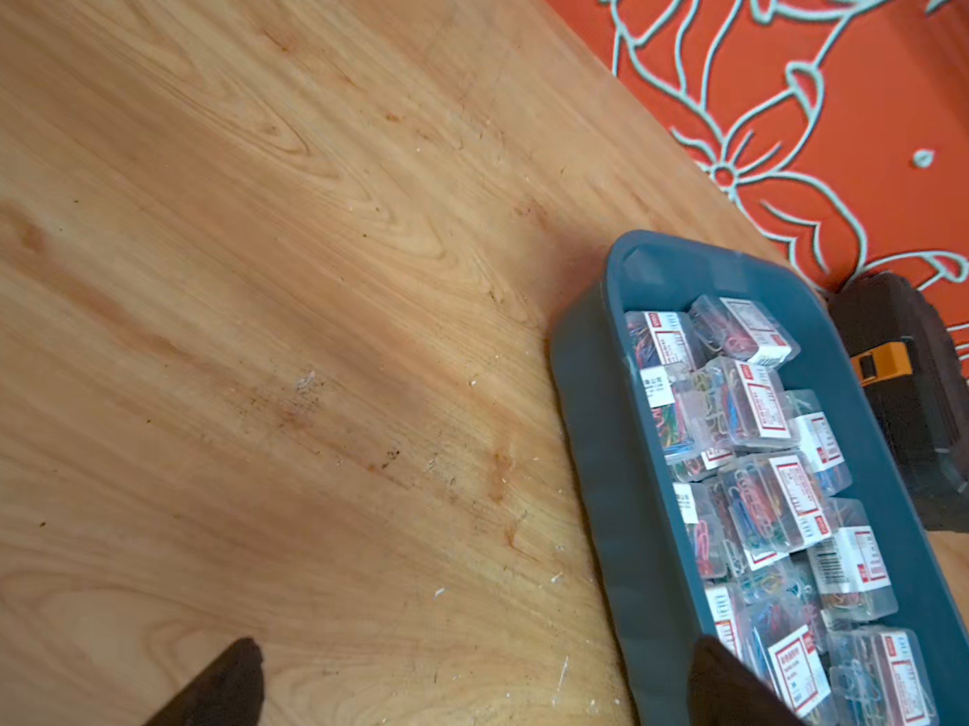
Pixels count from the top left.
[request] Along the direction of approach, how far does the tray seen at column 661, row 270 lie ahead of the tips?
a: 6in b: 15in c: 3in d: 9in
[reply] d
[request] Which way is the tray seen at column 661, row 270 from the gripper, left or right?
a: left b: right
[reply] b
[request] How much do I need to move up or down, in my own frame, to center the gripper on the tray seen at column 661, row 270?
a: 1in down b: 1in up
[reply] b
